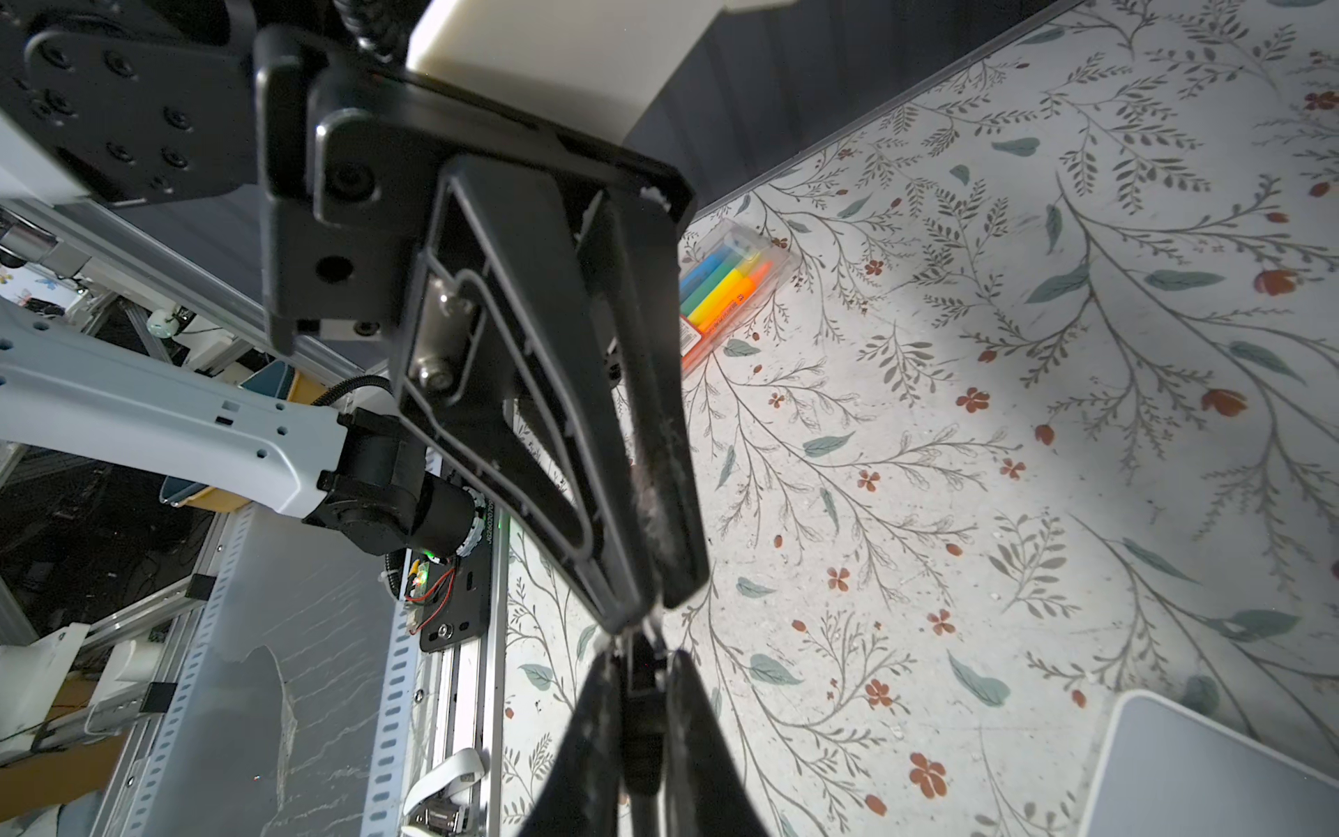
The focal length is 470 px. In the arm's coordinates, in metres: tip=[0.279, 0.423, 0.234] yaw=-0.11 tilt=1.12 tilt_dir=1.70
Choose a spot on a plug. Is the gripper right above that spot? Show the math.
Plug: pixel (642, 724)
Spot straight below the gripper: (817, 718)
Offset right in the image ≈ 0.005 m, after correcting for the viewing angle (in raw pixels, the point is left of the landing spot)
Offset up in the image ≈ -0.009 m
Image right, in the arm's axes = (cos(yaw), sin(yaw)) = (cos(-0.11), sin(-0.11)) = (0.994, -0.110)
Image up, in the arm's axes = (-sin(yaw), cos(yaw)) = (0.110, 0.994)
Move = offset right · image right + offset up · image up = 0.005 · (0.994, -0.110) + (-0.009) · (0.110, 0.994) = (0.004, -0.009) m
New position = tip + move = (0.279, 0.423) + (0.004, -0.009) = (0.283, 0.414) m
Length of the move = √(0.004² + (-0.009)²) = 0.010 m
Lined up (within 0.02 m)? 0.010 < 0.02, so yes
